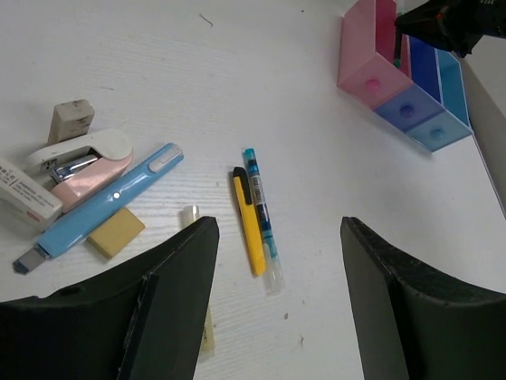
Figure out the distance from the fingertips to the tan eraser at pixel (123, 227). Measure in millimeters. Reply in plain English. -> Measured at the fingertips, my distance to the tan eraser at pixel (123, 227) is 159 millimeters.
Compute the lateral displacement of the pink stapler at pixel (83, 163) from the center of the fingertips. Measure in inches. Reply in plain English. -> The side-to-side move that centers the gripper on the pink stapler at pixel (83, 163) is 5 inches to the left.
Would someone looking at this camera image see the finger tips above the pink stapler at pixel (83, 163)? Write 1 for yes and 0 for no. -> 0.
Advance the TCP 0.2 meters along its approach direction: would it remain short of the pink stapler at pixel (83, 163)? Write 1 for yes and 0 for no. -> 0
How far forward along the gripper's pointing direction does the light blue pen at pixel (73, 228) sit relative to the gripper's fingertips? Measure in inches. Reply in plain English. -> Along the tool axis, the light blue pen at pixel (73, 228) sits beyond the tool tip by 2 inches.
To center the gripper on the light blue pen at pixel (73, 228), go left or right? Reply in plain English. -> The lateral correction needed for the light blue pen at pixel (73, 228) is to the left.
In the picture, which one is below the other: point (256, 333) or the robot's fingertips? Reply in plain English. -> In the picture, point (256, 333) is below the robot's fingertips.
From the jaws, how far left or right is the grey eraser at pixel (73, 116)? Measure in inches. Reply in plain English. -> Measured left/right from the fingertips, the grey eraser at pixel (73, 116) sits 5 inches to the left.
